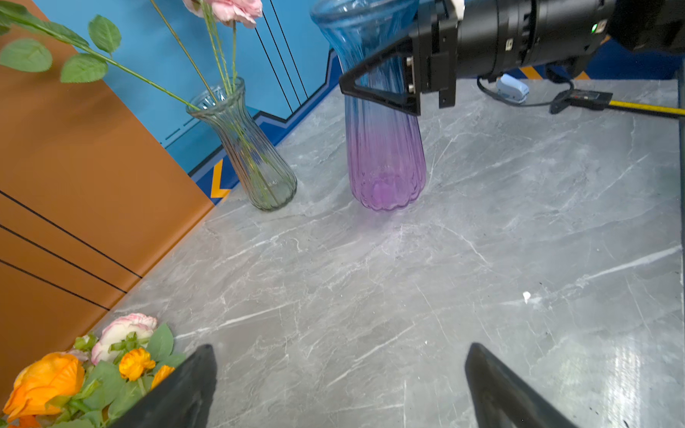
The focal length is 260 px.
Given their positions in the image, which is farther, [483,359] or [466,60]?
[466,60]

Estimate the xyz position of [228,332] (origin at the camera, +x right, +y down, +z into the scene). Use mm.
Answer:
(-171, 166, 386)

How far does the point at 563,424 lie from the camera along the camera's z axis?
63 millimetres

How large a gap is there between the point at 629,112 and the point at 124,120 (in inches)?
34.03

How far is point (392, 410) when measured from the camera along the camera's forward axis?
27.3 centimetres

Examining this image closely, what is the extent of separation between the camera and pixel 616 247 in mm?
306

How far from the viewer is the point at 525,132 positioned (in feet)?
1.509

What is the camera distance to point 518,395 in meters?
0.072

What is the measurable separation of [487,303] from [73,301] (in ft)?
2.240

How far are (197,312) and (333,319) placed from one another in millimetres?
237

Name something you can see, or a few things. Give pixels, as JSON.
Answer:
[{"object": "blue-to-purple glass vase", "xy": [381, 154]}]

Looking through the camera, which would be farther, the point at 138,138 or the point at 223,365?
the point at 138,138

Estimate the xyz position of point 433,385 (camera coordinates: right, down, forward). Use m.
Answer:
(0.097, 0.173, 0.277)

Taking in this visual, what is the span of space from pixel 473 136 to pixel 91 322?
80.9cm

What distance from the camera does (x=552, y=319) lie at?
281 millimetres

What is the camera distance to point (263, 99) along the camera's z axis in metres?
0.666

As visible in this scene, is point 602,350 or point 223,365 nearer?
point 602,350

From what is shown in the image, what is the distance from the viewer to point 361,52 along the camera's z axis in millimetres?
228
